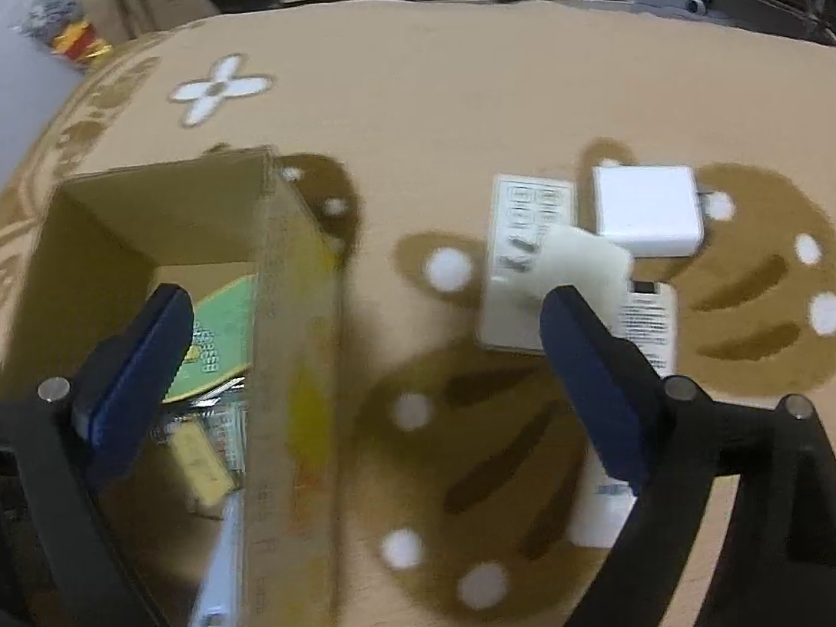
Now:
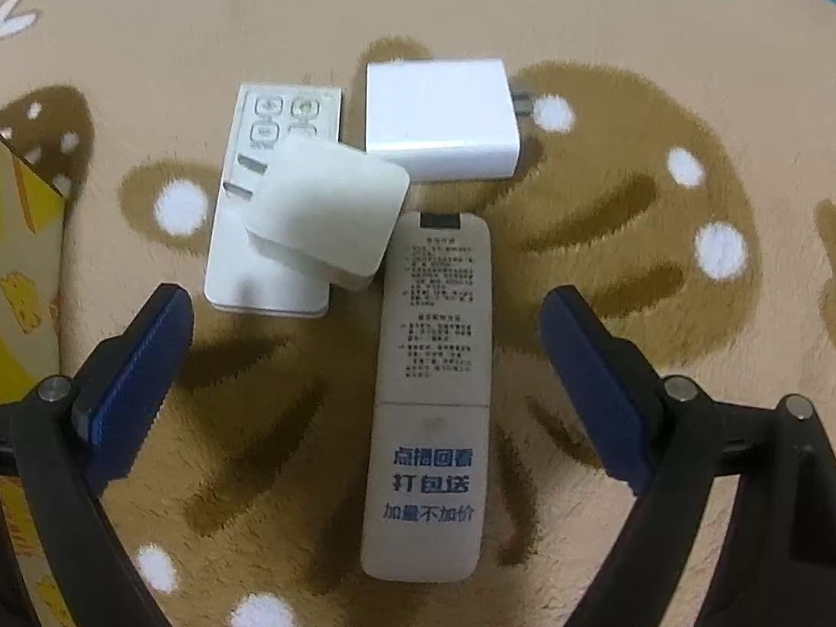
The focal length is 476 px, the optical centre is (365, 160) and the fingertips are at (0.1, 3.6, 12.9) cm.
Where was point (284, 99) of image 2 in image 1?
[532, 189]
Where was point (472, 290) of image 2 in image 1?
[665, 338]
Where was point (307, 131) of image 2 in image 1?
[554, 216]
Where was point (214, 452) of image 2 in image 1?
[467, 455]
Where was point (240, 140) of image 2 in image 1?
[502, 222]
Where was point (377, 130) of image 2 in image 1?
[610, 221]
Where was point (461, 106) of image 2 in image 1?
[663, 202]
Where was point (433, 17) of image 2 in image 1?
[629, 116]
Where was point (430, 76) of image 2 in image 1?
[642, 178]
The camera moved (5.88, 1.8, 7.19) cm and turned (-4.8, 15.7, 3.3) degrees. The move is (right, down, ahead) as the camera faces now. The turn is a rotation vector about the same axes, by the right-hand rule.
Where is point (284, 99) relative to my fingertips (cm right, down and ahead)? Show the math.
Same point in image 1: (532, 189)
Lens distortion: too large to triangulate
Estimated depth ≈ 21.4 cm
Right of the camera = (x - centre x) × depth / focal length = (284 - 365) × 21.4 / 476 = -3.6 cm
Down from the camera = (y - centre y) × depth / focal length = (99 - 160) × 21.4 / 476 = -2.7 cm
From the fingertips = (right, down, depth) - fingertips = (-3.6, -2.7, 21.4) - (0.1, 3.6, 12.9) = (-3.7, -6.3, 8.5) cm
Between the fingers? no
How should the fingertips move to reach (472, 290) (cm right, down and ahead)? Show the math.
Same point in image 1: (665, 338)
Lens distortion: too large to triangulate
Estimated depth ≈ 16.4 cm
Right of the camera ≈ 3.9 cm
Down from the camera ≈ 4.7 cm
From the fingertips = (right, down, depth) - fingertips = (3.9, 4.7, 16.4) - (0.1, 3.6, 12.9) = (3.8, 1.1, 3.5) cm
Between the fingers? no
